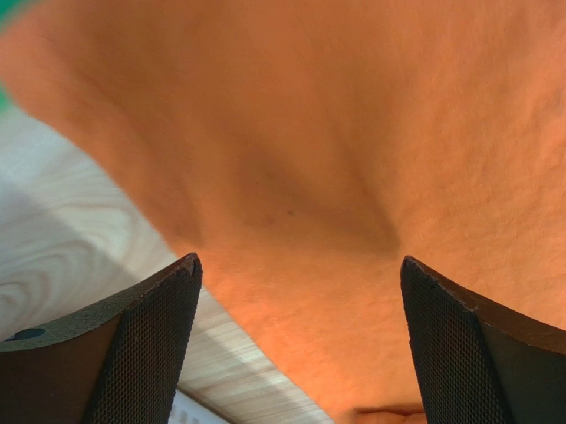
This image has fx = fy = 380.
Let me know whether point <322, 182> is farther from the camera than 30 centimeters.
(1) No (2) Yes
1
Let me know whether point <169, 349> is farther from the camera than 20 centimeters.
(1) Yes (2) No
2
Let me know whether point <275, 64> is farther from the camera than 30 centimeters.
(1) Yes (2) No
2
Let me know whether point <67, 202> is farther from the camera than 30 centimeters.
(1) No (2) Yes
1
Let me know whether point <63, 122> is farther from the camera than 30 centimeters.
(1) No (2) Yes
1
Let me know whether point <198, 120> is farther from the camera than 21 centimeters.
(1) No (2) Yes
1
